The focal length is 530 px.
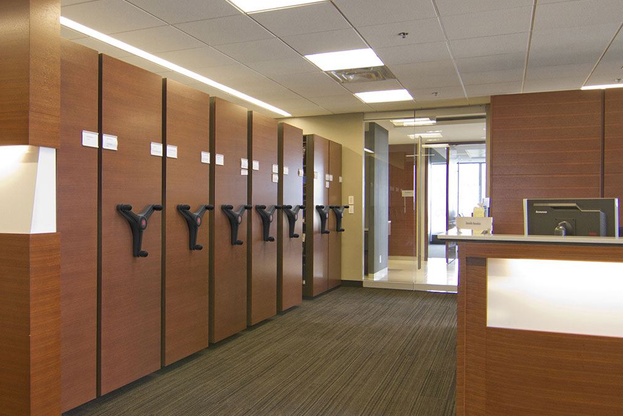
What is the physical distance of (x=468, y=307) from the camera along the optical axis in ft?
10.4

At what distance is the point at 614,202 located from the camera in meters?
3.78

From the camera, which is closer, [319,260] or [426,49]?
[426,49]

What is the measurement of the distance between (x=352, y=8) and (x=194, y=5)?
3.91 feet

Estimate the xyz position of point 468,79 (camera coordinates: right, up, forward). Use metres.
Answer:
(1.82, 1.52, 6.54)

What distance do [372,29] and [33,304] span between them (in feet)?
11.2

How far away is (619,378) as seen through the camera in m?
2.94

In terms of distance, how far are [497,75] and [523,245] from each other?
3.83 m

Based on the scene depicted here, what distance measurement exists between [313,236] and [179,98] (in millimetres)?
3558

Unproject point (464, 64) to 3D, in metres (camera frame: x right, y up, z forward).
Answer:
(1.59, 1.51, 5.82)

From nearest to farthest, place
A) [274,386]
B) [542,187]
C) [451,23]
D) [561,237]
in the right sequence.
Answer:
[561,237]
[274,386]
[451,23]
[542,187]

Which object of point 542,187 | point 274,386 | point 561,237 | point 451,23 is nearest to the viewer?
point 561,237

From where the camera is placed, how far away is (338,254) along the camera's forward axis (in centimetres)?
841

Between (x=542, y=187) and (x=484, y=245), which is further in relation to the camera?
(x=542, y=187)

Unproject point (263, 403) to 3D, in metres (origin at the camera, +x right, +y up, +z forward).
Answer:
(-0.32, -1.26, 3.40)

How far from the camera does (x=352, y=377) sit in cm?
401

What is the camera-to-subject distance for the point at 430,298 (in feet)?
25.5

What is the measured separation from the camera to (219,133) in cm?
462

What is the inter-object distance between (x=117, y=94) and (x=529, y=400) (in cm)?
307

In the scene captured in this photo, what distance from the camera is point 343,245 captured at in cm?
872

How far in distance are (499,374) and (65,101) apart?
2925 mm

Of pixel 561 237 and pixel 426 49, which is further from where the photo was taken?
pixel 426 49

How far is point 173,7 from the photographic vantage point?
12.9 ft
